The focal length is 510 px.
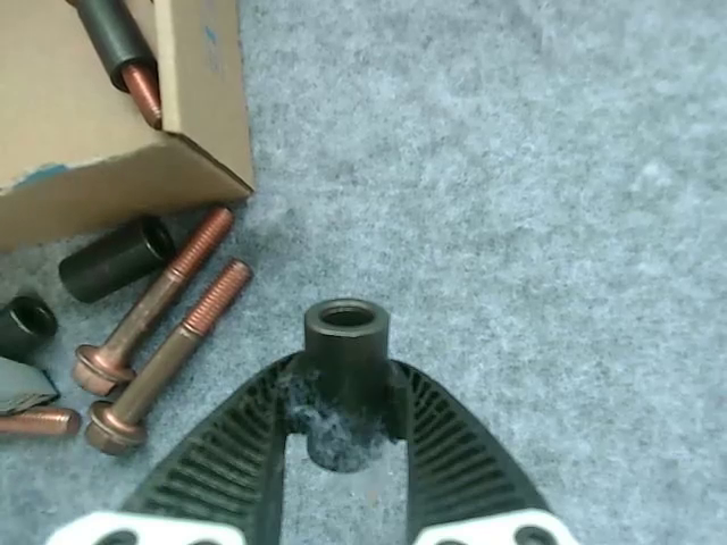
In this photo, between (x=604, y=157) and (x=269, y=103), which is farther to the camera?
(x=269, y=103)

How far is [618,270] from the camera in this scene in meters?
0.155

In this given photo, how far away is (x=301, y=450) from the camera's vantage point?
0.546ft

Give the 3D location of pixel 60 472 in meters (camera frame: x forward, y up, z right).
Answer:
(0.181, -0.071, -0.111)

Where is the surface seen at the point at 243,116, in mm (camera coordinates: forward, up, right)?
(184, 56, -47)

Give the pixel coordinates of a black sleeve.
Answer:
(345, 329)

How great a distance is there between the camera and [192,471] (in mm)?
85

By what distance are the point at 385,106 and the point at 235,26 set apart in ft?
0.217

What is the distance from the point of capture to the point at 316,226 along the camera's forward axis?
0.580 ft

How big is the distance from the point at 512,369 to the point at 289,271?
8.0 centimetres

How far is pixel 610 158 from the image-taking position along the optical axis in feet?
0.528

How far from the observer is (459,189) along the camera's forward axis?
0.169 m

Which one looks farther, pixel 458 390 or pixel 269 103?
pixel 269 103

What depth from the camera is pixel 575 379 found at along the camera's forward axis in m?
0.153

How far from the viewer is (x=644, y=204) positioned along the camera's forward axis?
6.17 inches

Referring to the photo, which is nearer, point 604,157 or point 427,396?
point 427,396

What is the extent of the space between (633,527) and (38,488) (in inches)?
7.73

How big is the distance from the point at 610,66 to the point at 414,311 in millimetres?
101
